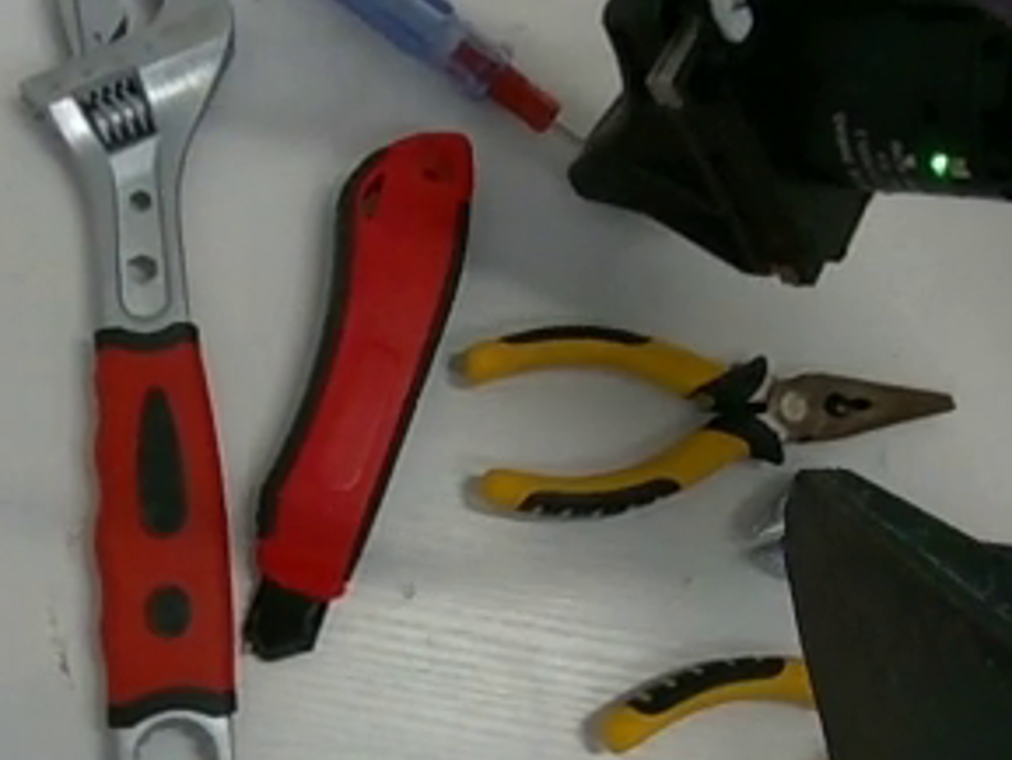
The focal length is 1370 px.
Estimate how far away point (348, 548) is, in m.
0.375
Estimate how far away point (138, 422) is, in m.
0.370
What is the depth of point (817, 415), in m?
0.421
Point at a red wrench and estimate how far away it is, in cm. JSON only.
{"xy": [145, 401], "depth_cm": 37.2}
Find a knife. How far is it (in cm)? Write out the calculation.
Location: (365, 369)
Edge pixels: (286, 657), (428, 133)
Size in the image = sqrt((428 - 286)^2 + (657 - 133)^2) = 543 px
True size ≈ 15.6 cm
Distance = focal length * true size / size in the image = 1370 * 15.6 / 543 = 39.4 cm
